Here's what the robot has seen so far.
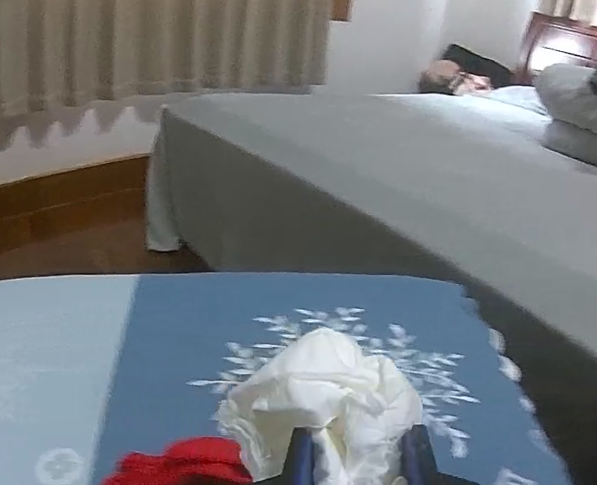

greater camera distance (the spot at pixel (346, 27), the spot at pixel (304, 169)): the spot at pixel (346, 27)
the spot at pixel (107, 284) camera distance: 0.46 m
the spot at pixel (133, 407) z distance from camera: 0.32 m
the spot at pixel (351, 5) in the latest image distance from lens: 2.45 m
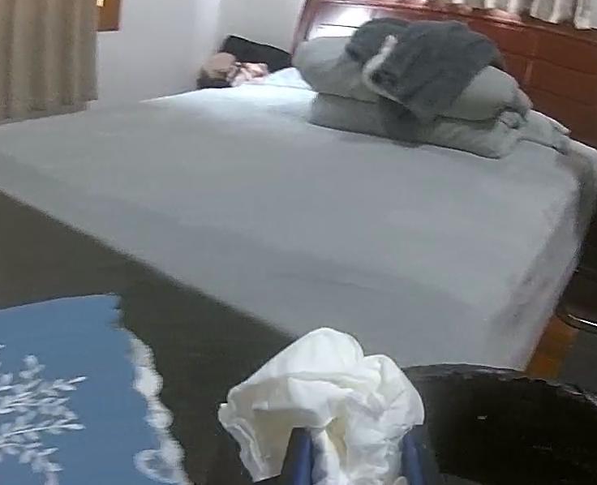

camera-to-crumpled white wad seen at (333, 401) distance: 0.11 m
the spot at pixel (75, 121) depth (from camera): 1.52 m
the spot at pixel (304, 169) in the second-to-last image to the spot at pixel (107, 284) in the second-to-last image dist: 0.67 m
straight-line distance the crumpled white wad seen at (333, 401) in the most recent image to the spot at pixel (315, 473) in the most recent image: 0.02 m
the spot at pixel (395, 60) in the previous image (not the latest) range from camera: 2.76 m
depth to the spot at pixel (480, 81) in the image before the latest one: 2.61 m
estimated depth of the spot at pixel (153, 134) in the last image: 1.35 m
